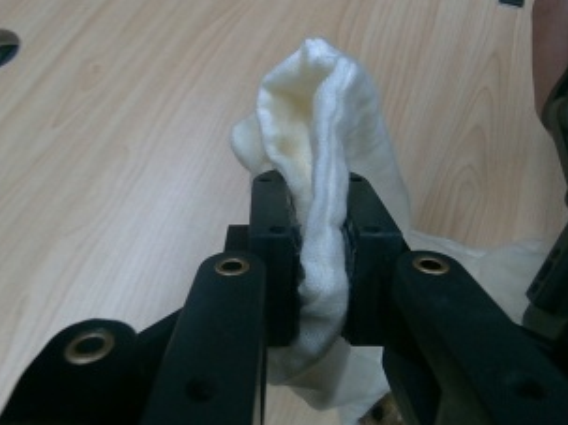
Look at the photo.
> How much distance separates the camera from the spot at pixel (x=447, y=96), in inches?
It's 12.4 in away.
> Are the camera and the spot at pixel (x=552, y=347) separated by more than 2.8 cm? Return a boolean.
true
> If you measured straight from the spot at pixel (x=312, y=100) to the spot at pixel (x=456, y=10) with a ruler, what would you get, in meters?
It comes to 0.325 m.
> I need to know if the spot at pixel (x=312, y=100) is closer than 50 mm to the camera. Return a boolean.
false
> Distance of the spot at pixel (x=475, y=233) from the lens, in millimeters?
Roughly 266 mm from the viewpoint.
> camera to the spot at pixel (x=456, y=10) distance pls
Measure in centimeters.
Maybe 35.8 cm.
